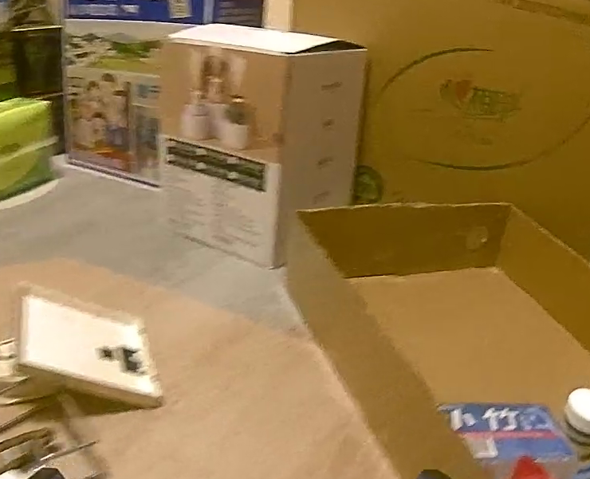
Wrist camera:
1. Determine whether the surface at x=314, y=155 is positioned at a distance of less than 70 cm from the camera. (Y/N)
Y.
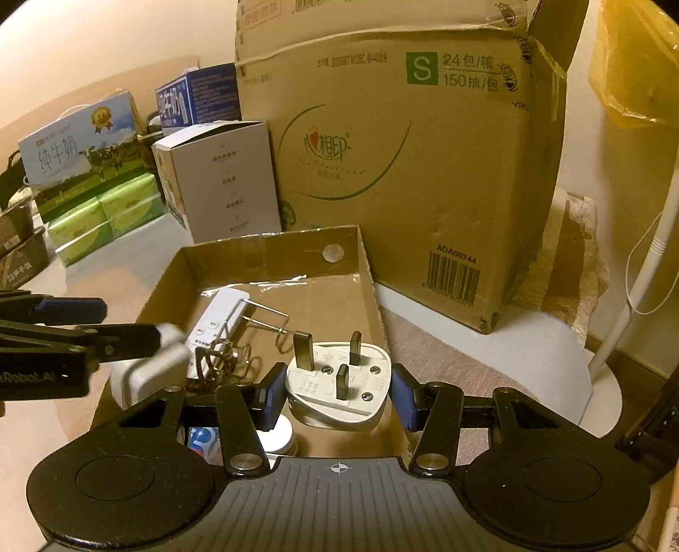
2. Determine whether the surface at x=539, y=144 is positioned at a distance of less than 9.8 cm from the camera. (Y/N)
N.
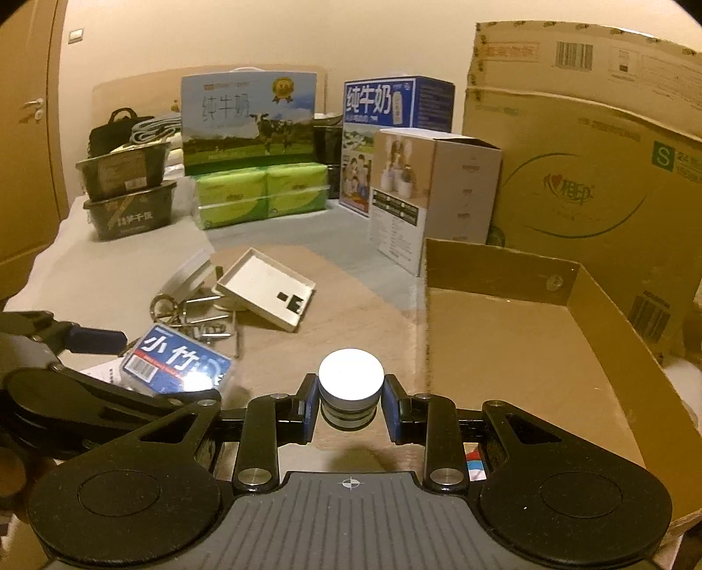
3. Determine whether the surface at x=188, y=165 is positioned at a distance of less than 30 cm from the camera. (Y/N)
N.
